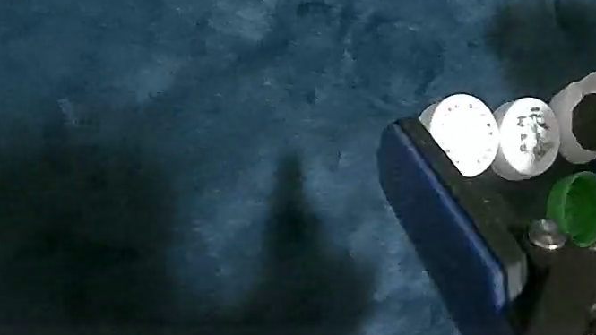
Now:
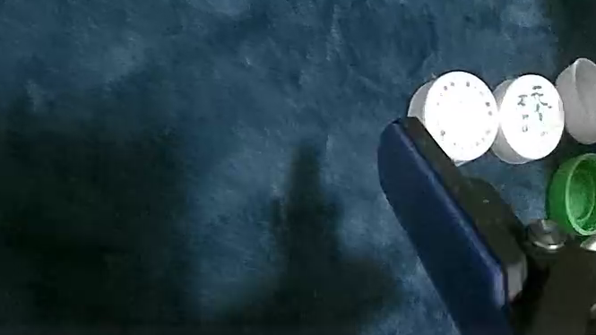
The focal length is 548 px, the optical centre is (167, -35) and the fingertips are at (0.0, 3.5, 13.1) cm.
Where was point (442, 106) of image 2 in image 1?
[446, 126]
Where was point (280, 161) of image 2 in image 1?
[297, 174]
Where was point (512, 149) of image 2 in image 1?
[511, 166]
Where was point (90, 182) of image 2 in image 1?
[123, 191]
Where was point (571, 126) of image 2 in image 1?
[566, 147]
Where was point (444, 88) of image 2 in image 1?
[449, 109]
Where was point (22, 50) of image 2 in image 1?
[57, 69]
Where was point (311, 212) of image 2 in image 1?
[325, 222]
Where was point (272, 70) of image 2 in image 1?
[289, 89]
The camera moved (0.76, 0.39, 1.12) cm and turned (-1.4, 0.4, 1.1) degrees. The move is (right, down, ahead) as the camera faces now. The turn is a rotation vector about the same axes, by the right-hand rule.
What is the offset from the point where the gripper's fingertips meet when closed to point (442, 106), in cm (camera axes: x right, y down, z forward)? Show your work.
Same point in image 1: (446, 126)
Lens distortion: too large to triangulate
Depth by eye ≈ 15.4 cm
Right of the camera ≈ 8.7 cm
Down from the camera ≈ 4.5 cm
From the fingertips = (right, down, depth) - fingertips = (8.7, 4.5, 15.4) - (0.0, 3.5, 13.1) = (8.7, 1.0, 2.3) cm
Between the fingers? no
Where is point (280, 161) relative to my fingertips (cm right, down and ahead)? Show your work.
Same point in image 1: (297, 174)
Lens distortion: too large to triangulate
Depth by eye ≈ 14.7 cm
Right of the camera ≈ 3.2 cm
Down from the camera ≈ 5.6 cm
From the fingertips = (right, down, depth) - fingertips = (3.2, 5.6, 14.7) - (0.0, 3.5, 13.1) = (3.2, 2.1, 1.6) cm
Between the fingers? no
